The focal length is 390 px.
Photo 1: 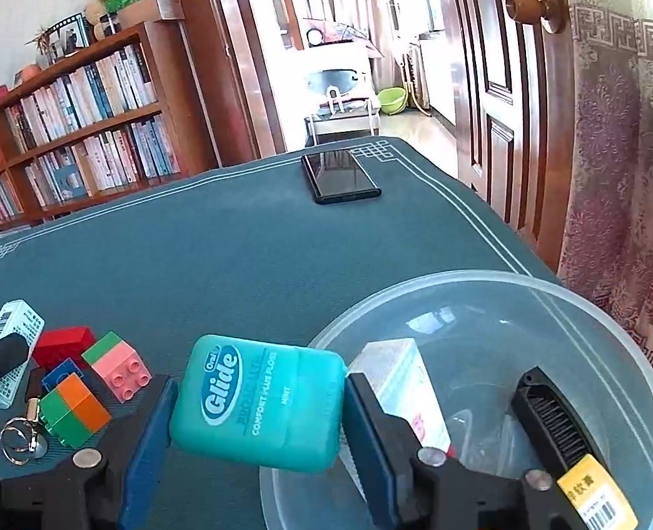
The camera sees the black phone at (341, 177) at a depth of 0.468 m.
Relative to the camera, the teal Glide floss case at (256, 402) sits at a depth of 0.102 m.
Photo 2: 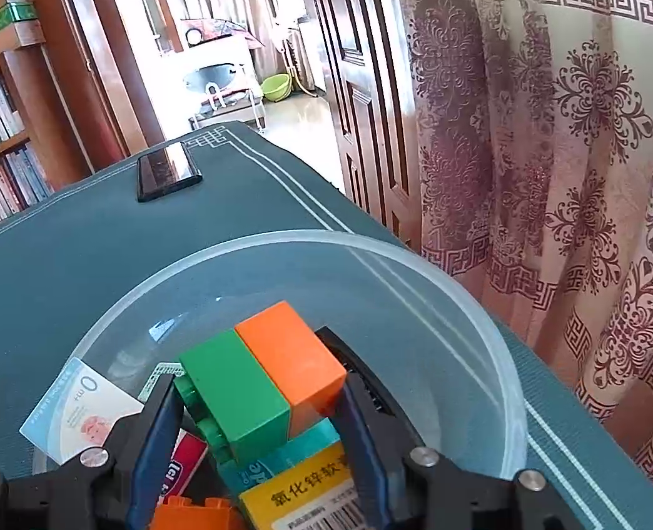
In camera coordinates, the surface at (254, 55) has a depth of 4.009 m.
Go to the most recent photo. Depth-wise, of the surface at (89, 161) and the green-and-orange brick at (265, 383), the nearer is the green-and-orange brick at (265, 383).
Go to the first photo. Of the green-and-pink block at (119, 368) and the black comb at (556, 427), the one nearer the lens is the black comb.
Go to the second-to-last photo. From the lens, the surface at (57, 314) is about 0.325 m away.
